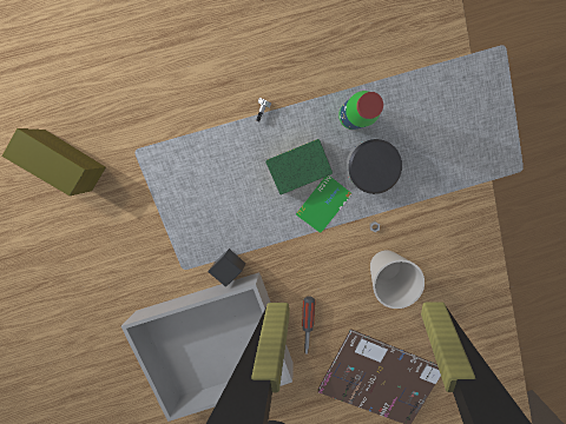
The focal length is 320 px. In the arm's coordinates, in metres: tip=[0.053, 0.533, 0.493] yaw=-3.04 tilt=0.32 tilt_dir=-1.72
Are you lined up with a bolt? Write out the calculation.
Bolt: at (262, 107)
Going straight down, the gripper lands at: (313, 182)
Offset right in the image ≈ -0.078 m
Offset up in the image ≈ 0.116 m
Image right, in the arm's axes = (cos(yaw), sin(yaw)) = (cos(-3.04), sin(-3.04)) = (-0.995, -0.101)
Image up, in the arm's axes = (-sin(yaw), cos(yaw)) = (0.101, -0.995)
Move = offset right × image right + offset up × image up = -0.078 × (-0.995, -0.101) + 0.116 × (0.101, -0.995) = (0.089, -0.108) m
Target = tip + move = (0.053, 0.533) + (0.089, -0.108) = (0.142, 0.425) m
Distance to move = √(0.089² + (-0.108)²) = 0.140 m
Lined up (within 0.02 m)? 0.140 ≥ 0.02, so no
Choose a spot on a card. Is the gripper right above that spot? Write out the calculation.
Card: at (323, 204)
Going straight down, the gripper lands at: (313, 182)
Offset right in the image ≈ 0.015 m
Offset up in the image ≈ -0.036 m
Image right, in the arm's axes = (cos(yaw), sin(yaw)) = (cos(-3.04), sin(-3.04)) = (-0.995, -0.101)
Image up, in the arm's axes = (-sin(yaw), cos(yaw)) = (0.101, -0.995)
Move = offset right × image right + offset up × image up = 0.015 × (-0.995, -0.101) + (-0.036) × (0.101, -0.995) = (-0.019, 0.034) m
Target = tip + move = (0.053, 0.533) + (-0.019, 0.034) = (0.034, 0.567) m
Distance to move = √((-0.019)² + 0.034²) = 0.039 m
Lined up (within 0.02 m)? 0.039 ≥ 0.02, so no
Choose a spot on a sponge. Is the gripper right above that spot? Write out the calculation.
Sponge: at (298, 166)
Going straight down, the gripper lands at: (313, 182)
Offset right in the image ≈ -0.024 m
Offset up in the image ≈ 0.029 m
Image right, in the arm's axes = (cos(yaw), sin(yaw)) = (cos(-3.04), sin(-3.04)) = (-0.995, -0.101)
Image up, in the arm's axes = (-sin(yaw), cos(yaw)) = (0.101, -0.995)
Move = offset right × image right + offset up × image up = -0.024 × (-0.995, -0.101) + 0.029 × (0.101, -0.995) = (0.027, -0.026) m
Target = tip + move = (0.053, 0.533) + (0.027, -0.026) = (0.080, 0.507) m
Distance to move = √(0.027² + (-0.026)²) = 0.037 m
Lined up (within 0.02 m)? 0.037 ≥ 0.02, so no
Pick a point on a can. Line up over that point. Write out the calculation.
Can: at (374, 166)
Going straight down, the gripper lands at: (313, 182)
Offset right in the image ≈ 0.092 m
Offset up in the image ≈ 0.028 m
Image right, in the arm's axes = (cos(yaw), sin(yaw)) = (cos(-3.04), sin(-3.04)) = (-0.995, -0.101)
Image up, in the arm's axes = (-sin(yaw), cos(yaw)) = (0.101, -0.995)
Move = offset right × image right + offset up × image up = 0.092 × (-0.995, -0.101) + 0.028 × (0.101, -0.995) = (-0.089, -0.037) m
Target = tip + move = (0.053, 0.533) + (-0.089, -0.037) = (-0.036, 0.496) m
Distance to move = √((-0.089)² + (-0.037)²) = 0.096 m
Lined up to begin with (within 0.02 m)? 0.096 ≥ 0.02, so no
